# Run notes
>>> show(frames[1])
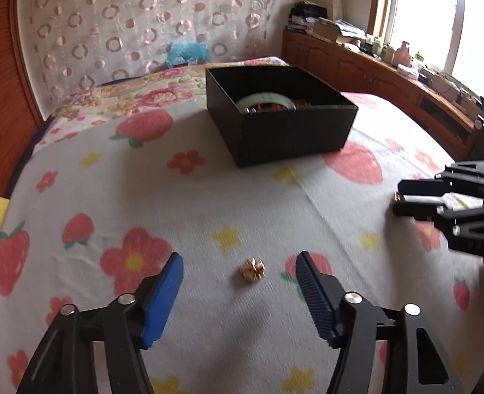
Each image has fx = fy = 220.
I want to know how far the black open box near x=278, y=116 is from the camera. Approx. 162 mm.
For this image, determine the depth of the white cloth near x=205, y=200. Approx. 169 mm.
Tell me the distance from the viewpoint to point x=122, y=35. Approx. 1237 mm.
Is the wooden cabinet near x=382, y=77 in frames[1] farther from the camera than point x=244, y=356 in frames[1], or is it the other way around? The wooden cabinet near x=382, y=77 in frames[1].
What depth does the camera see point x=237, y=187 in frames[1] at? Approx. 180 mm.
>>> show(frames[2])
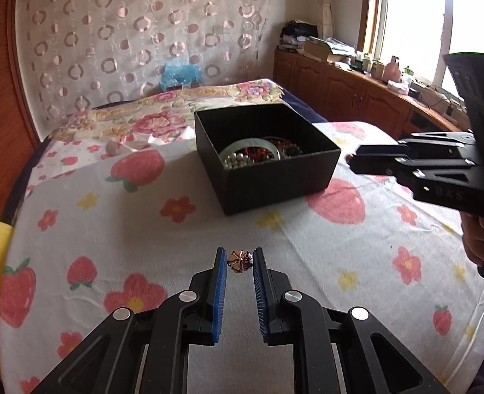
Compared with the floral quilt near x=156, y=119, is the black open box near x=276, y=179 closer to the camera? Yes.
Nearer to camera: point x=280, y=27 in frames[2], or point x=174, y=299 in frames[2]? Point x=174, y=299 in frames[2].
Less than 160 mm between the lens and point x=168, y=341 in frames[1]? Yes.
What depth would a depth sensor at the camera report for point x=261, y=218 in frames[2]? Approx. 210 mm.
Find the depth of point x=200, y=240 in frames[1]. Approx. 146 mm.
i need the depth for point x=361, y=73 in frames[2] Approx. 1287 mm.
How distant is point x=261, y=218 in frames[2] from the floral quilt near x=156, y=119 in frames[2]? Approx. 987 mm.
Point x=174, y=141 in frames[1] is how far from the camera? Approx. 219 mm.
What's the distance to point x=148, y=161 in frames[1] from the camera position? Approx. 197 mm.
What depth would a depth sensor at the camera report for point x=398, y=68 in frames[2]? Approx. 1050 mm.
